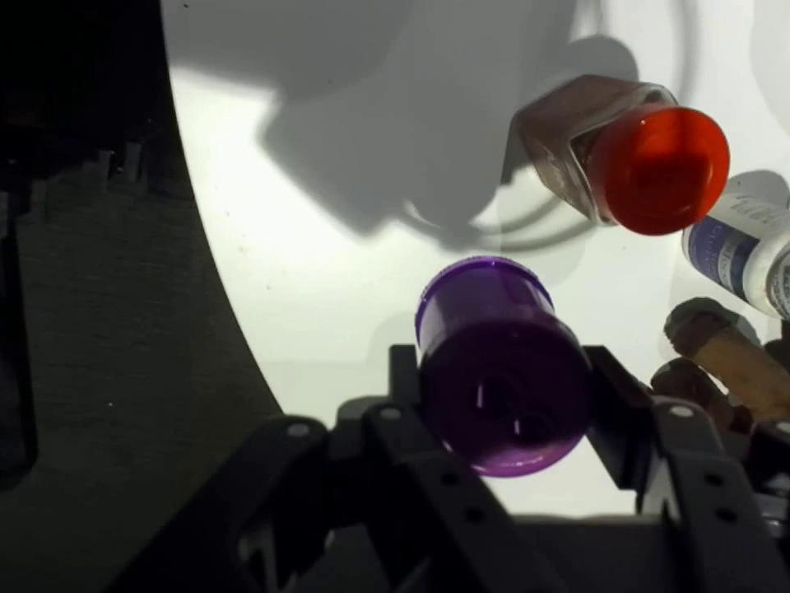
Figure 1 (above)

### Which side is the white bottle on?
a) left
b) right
b

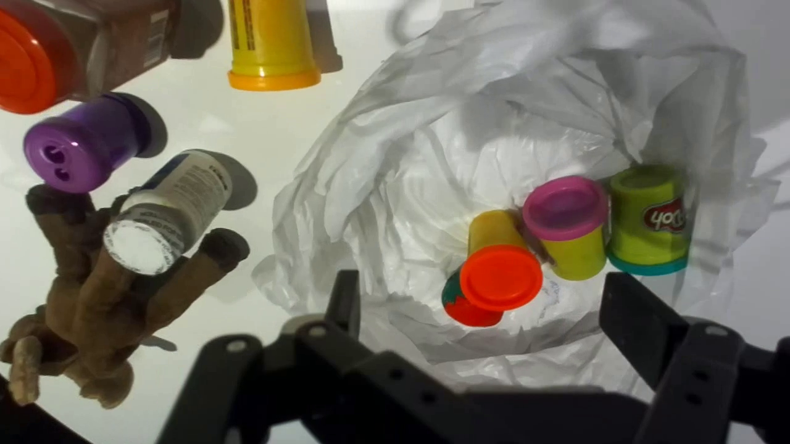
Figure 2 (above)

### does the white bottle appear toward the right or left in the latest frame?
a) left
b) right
a

